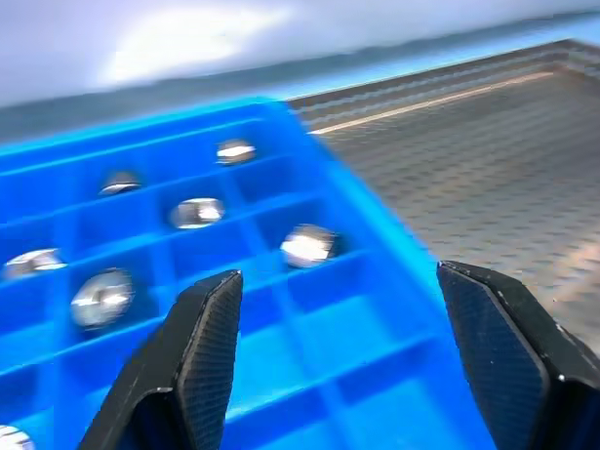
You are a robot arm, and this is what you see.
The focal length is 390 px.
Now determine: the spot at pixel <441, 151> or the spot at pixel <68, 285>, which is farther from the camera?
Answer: The spot at pixel <441, 151>.
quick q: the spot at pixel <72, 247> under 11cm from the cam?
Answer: Nope.
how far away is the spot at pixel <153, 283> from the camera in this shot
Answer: 22.6cm.
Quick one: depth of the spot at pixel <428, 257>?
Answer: 18.0cm.
